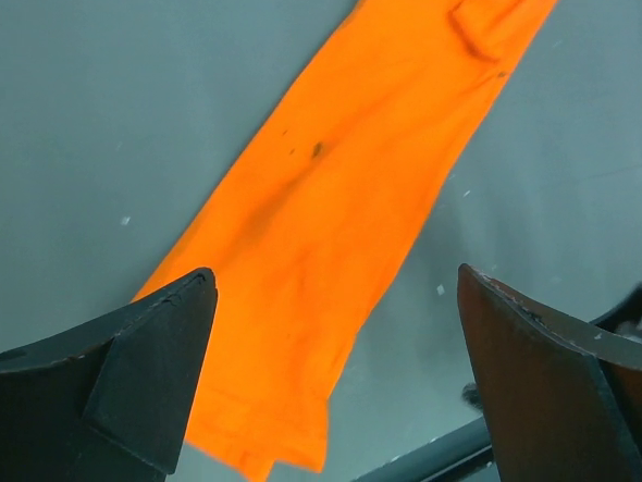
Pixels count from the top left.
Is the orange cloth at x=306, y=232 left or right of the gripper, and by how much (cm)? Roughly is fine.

Left by 2 centimetres

